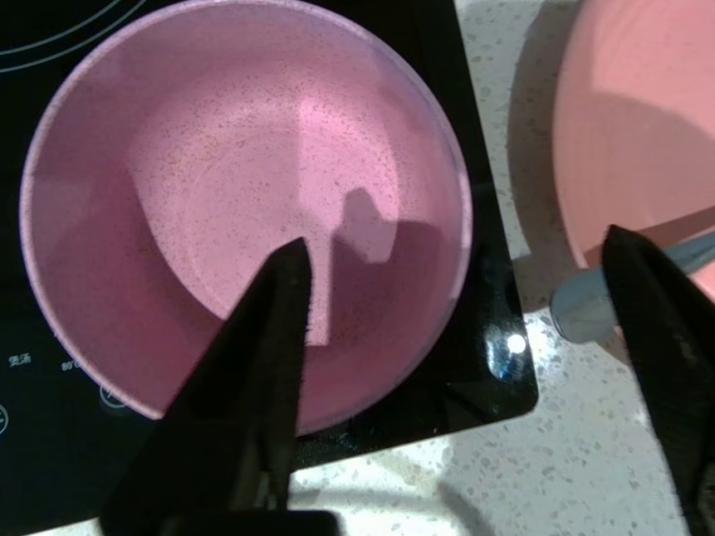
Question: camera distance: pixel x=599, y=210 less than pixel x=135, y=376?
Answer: no

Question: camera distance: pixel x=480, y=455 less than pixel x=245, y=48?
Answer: no

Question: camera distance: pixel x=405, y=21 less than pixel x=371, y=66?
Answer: no

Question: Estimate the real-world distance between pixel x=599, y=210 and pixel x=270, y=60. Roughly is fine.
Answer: Roughly 12 centimetres in a straight line.

